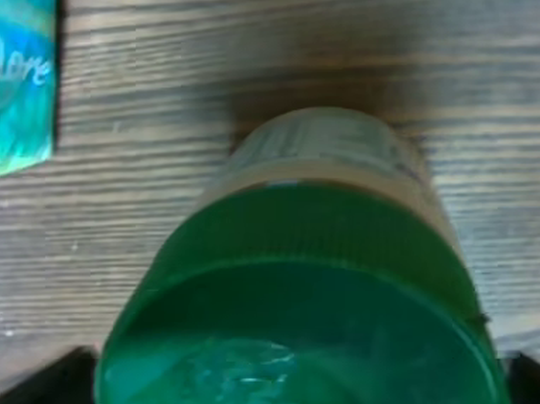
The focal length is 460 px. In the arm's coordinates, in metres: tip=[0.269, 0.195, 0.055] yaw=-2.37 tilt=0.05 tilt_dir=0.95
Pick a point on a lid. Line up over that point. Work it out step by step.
Lid: at (304, 334)
Spot straight below the gripper: (322, 228)
Error right in the image ≈ 0.000 m
Error up in the image ≈ 0.029 m (measured in the arm's xy plane; from this camera angle, the point appears below the landing spot)
Image right, in the arm's axes = (cos(yaw), sin(yaw)) = (cos(-2.37), sin(-2.37)) = (-0.717, -0.697)
Image up, in the arm's axes = (-sin(yaw), cos(yaw)) = (0.697, -0.717)
Move = error right × image right + error up × image up = 0.000 × (-0.717, -0.697) + 0.029 × (0.697, -0.717) = (0.020, -0.021) m
Target = tip + move = (0.269, 0.195) + (0.020, -0.021) = (0.289, 0.174) m
Distance to move = √(0.020² + (-0.021)²) = 0.029 m
Lined up before moving (within 0.02 m)? 0.029 ≥ 0.02, so no
